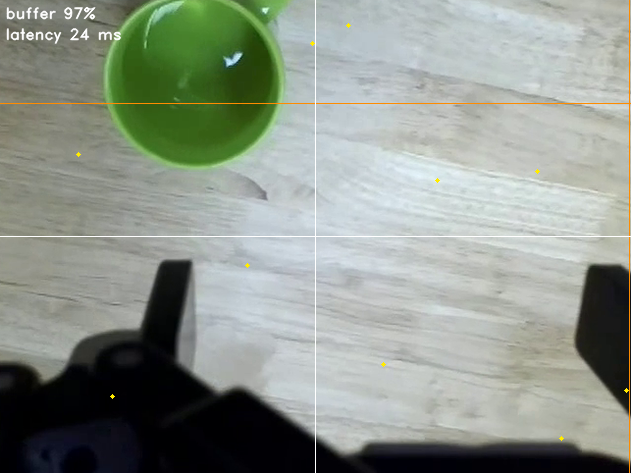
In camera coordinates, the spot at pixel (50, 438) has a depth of 10.8 cm.
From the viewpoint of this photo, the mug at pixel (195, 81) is 41.7 cm away.
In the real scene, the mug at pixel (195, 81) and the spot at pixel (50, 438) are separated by 33.4 cm, point to point.
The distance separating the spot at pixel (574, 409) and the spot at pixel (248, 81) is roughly 34.6 cm.
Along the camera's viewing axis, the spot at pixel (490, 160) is 46.2 cm out.
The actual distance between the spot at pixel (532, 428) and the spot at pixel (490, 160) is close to 22.2 cm.
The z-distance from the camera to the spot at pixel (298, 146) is 44.9 cm.
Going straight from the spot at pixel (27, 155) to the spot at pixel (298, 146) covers 17.1 cm.
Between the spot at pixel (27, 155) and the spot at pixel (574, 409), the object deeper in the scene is the spot at pixel (574, 409).
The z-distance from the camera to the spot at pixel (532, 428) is 56.2 cm.
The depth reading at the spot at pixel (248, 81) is 41.4 cm.
